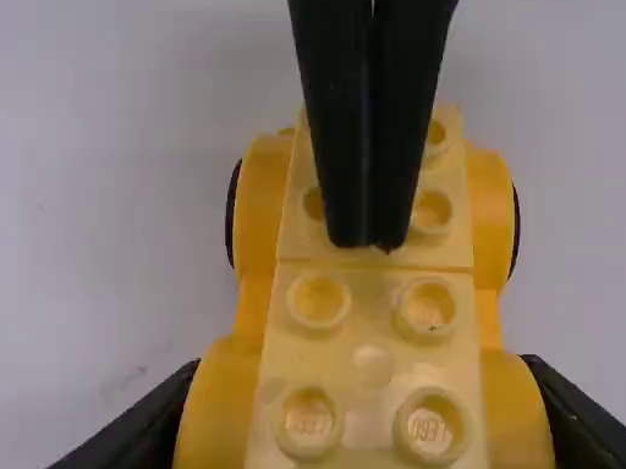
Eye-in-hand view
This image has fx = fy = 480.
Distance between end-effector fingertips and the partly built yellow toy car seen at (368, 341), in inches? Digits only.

1.2

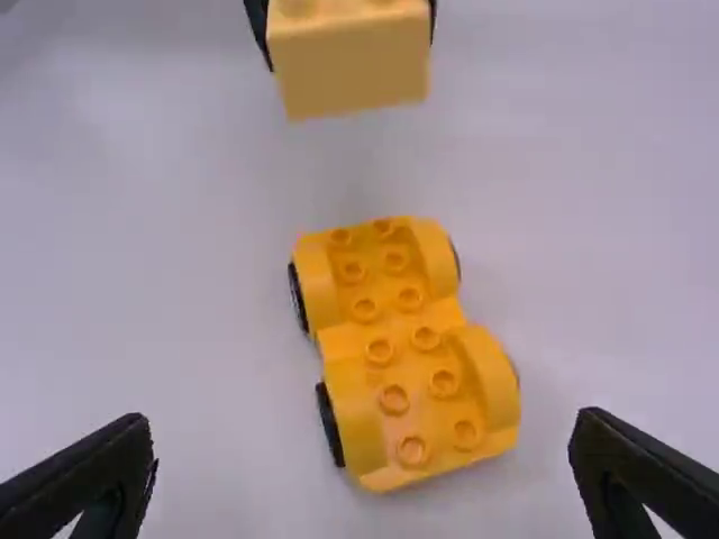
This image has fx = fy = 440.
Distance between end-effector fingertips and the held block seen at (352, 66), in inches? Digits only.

3.0

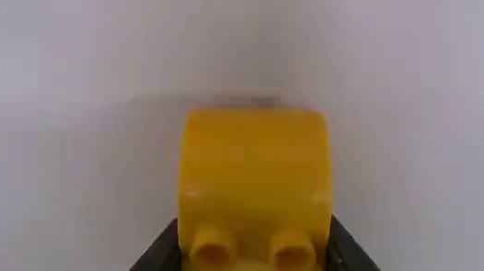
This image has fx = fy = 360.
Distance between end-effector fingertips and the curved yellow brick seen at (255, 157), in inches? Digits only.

1.2

